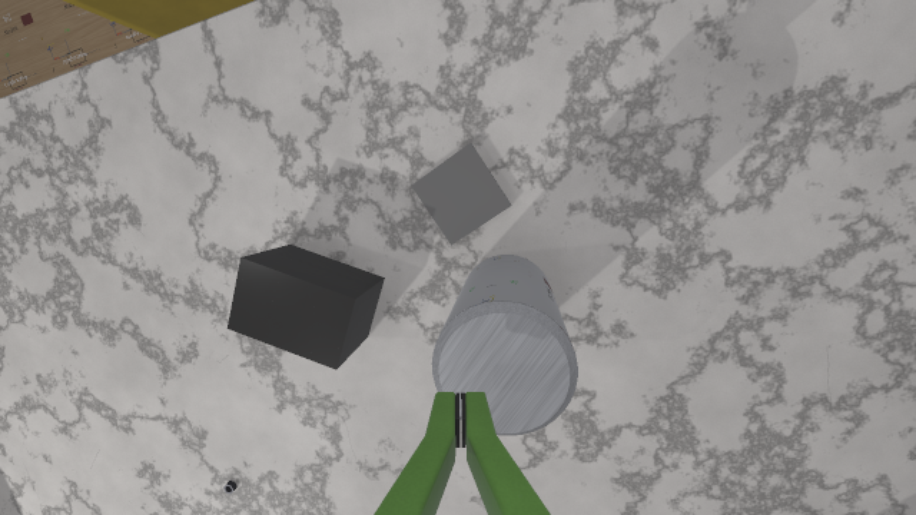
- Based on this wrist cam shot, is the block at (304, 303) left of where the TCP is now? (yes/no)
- Yes.
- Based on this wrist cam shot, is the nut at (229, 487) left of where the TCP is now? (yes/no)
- Yes.
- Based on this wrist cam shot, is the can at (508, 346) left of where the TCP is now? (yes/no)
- No.
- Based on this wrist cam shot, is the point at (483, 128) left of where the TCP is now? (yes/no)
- No.
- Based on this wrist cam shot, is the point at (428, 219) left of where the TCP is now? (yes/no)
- Yes.
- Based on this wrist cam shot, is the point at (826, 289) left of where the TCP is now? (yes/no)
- No.
